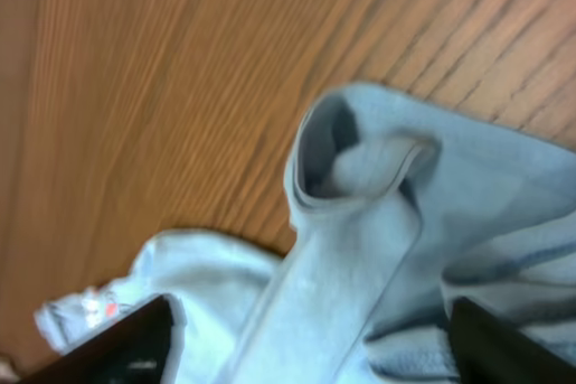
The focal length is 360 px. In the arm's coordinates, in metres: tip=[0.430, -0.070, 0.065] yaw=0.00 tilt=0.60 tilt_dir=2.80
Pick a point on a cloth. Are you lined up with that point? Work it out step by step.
Cloth: pixel (446, 208)
Where the gripper would land if lowered straight down: (388, 245)
Gap right in the picture ~ 0.016 m
Gap up in the picture ~ 0.013 m
Picture right, in the arm's axes = (cos(yaw), sin(yaw)) = (cos(0.00), sin(0.00)) = (1.000, 0.000)
Picture up, in the arm's axes = (-sin(yaw), cos(yaw)) = (0.000, 1.000)
Move = gap right * picture right + gap up * picture up = 0.016 * (1.000, 0.000) + 0.013 * (0.000, 1.000) = (0.016, 0.013) m
Target = tip + move = (0.430, -0.070) + (0.016, 0.013) = (0.446, -0.057) m
Distance to move = sqrt(0.016**2 + 0.013**2) = 0.021 m
Lined up (within 0.02 m)? 0.021 >= 0.02, so no
